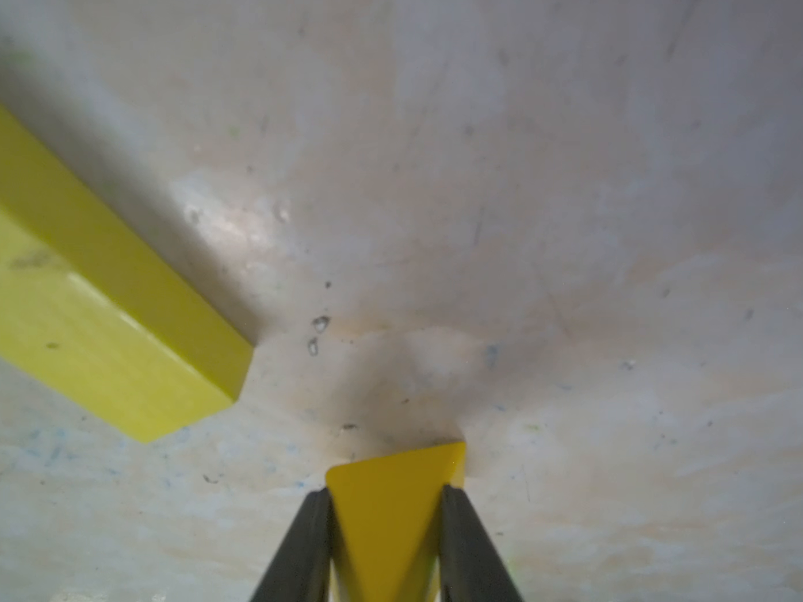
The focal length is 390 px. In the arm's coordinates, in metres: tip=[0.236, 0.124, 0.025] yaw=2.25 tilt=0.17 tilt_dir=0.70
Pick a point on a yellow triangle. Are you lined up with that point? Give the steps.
Yellow triangle: at (386, 493)
Where the gripper would land: (391, 458)
Offset right in the image ≈ -0.002 m
Offset up in the image ≈ 0.009 m (as if seen from straight overhead; perspective puts the point's pixel below the landing spot)
Image right, in the arm's axes = (cos(yaw), sin(yaw)) = (cos(2.25), sin(2.25)) = (-0.628, 0.778)
Image up, in the arm's axes = (-sin(yaw), cos(yaw)) = (-0.778, -0.628)
Move = offset right × image right + offset up × image up = -0.002 × (-0.628, 0.778) + 0.009 × (-0.778, -0.628) = (-0.006, -0.007) m
Target = tip + move = (0.236, 0.124) + (-0.006, -0.007) = (0.230, 0.117) m
Distance to move = √((-0.006)² + (-0.007)²) = 0.009 m
Lined up (within 0.02 m)? 0.009 < 0.02, so yes
